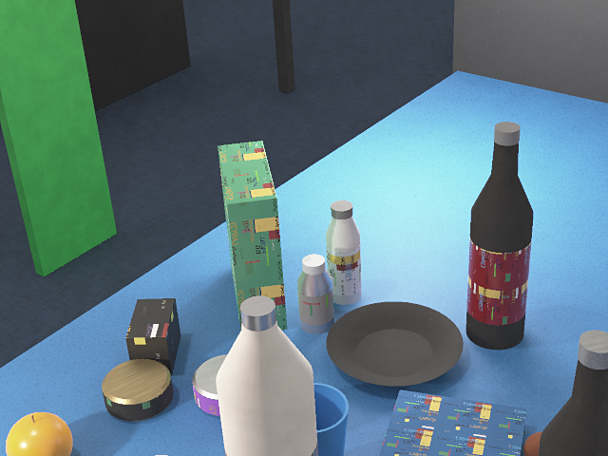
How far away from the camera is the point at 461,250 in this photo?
1453mm

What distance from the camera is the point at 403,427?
1092 millimetres

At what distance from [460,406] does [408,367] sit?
0.381 feet

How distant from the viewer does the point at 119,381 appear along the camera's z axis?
117.7cm

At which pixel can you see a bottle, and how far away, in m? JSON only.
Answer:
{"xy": [266, 389], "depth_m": 0.826}

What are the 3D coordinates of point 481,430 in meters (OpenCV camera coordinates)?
(0.200, 0.229, 1.081)

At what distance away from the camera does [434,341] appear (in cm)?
125.6

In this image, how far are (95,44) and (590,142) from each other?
2.610 m

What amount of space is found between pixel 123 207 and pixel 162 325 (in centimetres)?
210.6

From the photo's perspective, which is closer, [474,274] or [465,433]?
[465,433]

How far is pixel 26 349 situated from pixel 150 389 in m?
1.578

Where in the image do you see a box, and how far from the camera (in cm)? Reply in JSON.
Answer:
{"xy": [253, 225], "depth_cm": 121.6}

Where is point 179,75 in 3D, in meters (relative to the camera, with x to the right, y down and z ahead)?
(-0.559, -0.682, 4.280)

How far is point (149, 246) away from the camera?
3047 millimetres

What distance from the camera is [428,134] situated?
1.801m

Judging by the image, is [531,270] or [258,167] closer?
[258,167]

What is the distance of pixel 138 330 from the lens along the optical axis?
1217mm

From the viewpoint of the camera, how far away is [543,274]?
138.7 cm

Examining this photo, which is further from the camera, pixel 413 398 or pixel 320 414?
pixel 413 398
